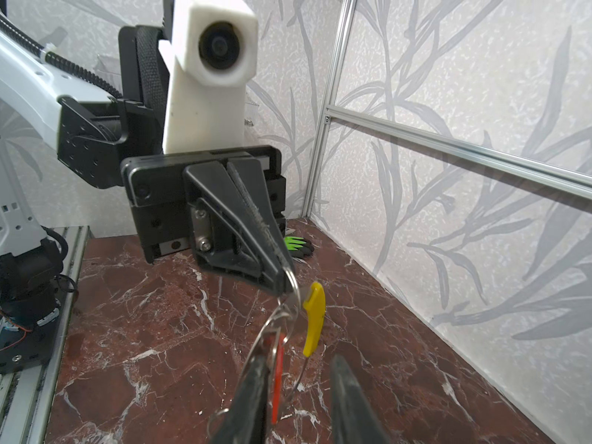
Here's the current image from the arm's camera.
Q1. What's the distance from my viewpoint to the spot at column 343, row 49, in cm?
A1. 81.9 cm

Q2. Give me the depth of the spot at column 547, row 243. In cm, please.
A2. 45.5 cm

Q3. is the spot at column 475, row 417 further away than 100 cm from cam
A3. No

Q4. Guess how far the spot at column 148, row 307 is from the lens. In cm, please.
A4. 51.2 cm

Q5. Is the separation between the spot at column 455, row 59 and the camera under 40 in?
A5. Yes

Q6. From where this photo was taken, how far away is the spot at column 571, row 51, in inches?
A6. 16.3 in

